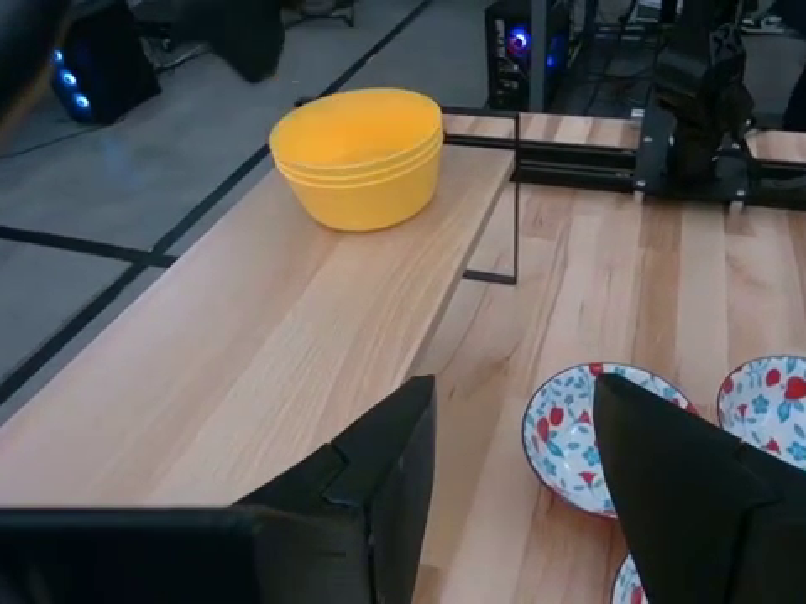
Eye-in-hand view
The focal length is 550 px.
the yellow bowl located at [353, 133] side-to-side offset from the jaws: left 100 mm
shift to point the jaws at the patterned bowl located at [800, 408]: right 232 mm, down 151 mm
the patterned bowl located at [800, 408] forward distance from tips along the gripper's axis: 253 mm
the yellow bowl located at [353, 133] vertical alignment error from the gripper axis, hand camera: up 39 mm
